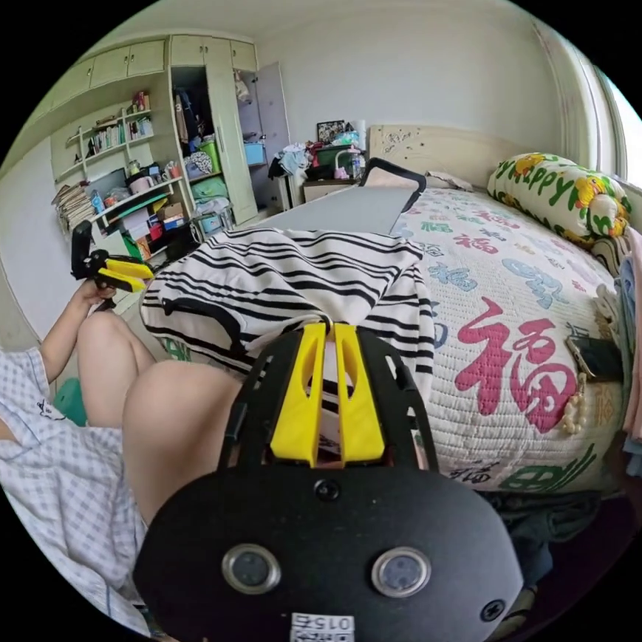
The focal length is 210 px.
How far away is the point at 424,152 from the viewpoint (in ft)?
4.85

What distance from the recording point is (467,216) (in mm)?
605

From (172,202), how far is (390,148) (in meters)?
2.33

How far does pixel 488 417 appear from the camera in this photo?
156mm

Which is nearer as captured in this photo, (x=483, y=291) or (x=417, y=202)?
(x=483, y=291)

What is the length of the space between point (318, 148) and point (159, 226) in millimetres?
1827

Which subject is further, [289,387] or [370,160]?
[370,160]

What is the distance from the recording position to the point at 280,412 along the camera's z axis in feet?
0.23

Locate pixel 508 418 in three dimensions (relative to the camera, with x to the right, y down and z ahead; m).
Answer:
(0.193, 0.099, 0.145)

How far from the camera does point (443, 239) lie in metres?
0.43

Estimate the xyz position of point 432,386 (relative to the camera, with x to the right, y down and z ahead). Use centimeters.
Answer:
(11.5, 6.6, 18.9)

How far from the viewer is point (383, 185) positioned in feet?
4.54

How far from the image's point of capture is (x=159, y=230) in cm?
174.0

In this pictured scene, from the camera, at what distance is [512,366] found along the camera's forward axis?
170 mm

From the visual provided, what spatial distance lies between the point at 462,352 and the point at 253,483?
0.775 feet

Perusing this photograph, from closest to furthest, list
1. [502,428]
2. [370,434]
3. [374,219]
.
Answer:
[370,434], [502,428], [374,219]

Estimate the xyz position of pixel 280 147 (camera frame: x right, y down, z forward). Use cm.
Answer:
(-54.6, -222.6, 212.8)

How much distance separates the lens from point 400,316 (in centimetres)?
23.5

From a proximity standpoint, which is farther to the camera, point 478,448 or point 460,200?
point 460,200

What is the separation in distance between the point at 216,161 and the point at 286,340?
268.8cm

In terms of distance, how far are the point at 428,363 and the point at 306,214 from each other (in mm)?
700

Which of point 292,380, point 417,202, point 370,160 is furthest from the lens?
point 370,160

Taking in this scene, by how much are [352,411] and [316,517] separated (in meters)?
0.04
